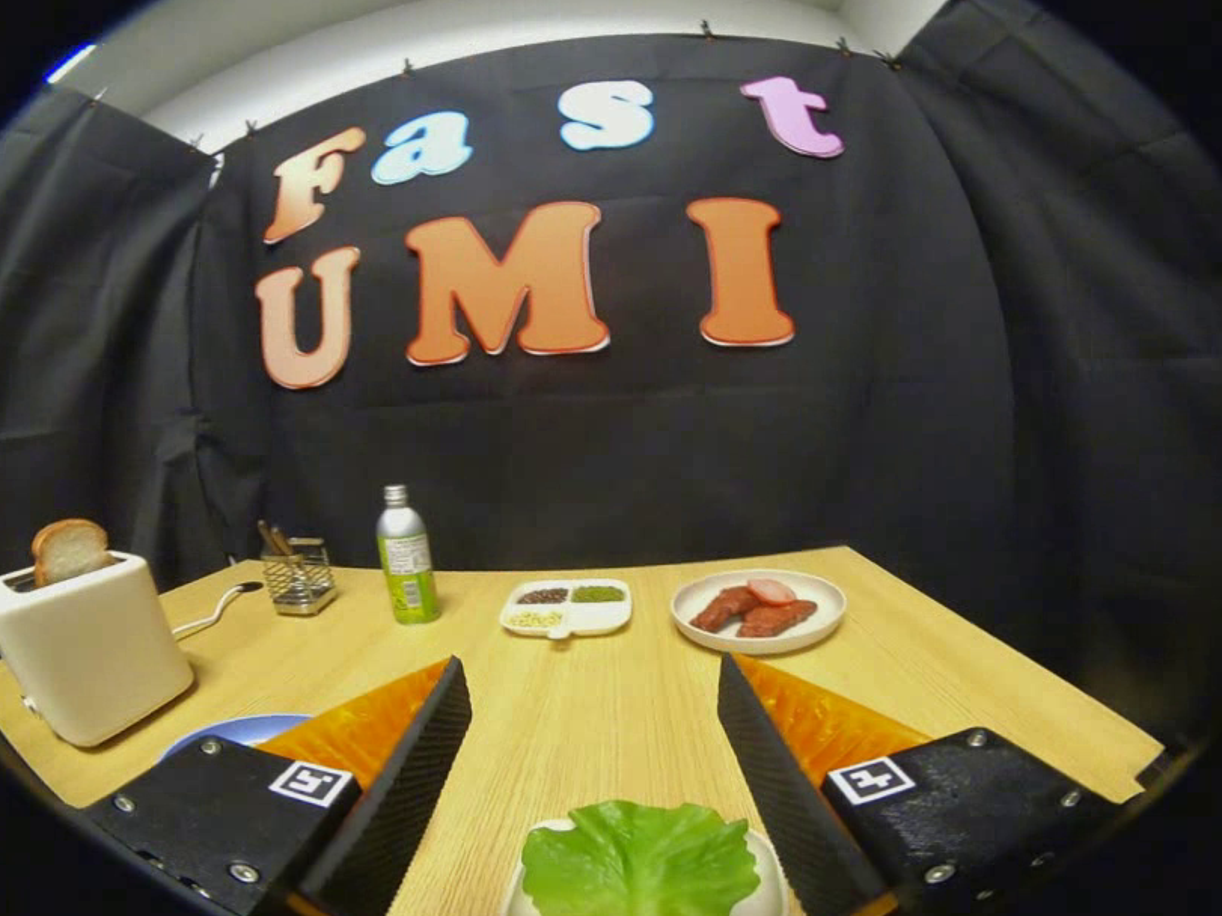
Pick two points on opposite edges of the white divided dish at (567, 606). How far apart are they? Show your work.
True span: about 16.9 cm
Opposite edges: (500, 612), (631, 607)
Apparent span = sqrt((631 - 500)^2 + (612 - 607)^2) = 131 px
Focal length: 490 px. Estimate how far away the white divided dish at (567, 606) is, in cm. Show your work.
Depth = focal length * true span / apparent span = 490 * 16.9 / 131 = 63.2 cm
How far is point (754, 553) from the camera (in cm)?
83.8
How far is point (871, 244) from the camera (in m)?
0.709
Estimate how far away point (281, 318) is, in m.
0.912
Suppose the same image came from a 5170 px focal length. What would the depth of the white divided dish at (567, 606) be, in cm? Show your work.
Depth = focal length * true span / apparent span = 5170 * 16.9 / 131 = 667.0 cm
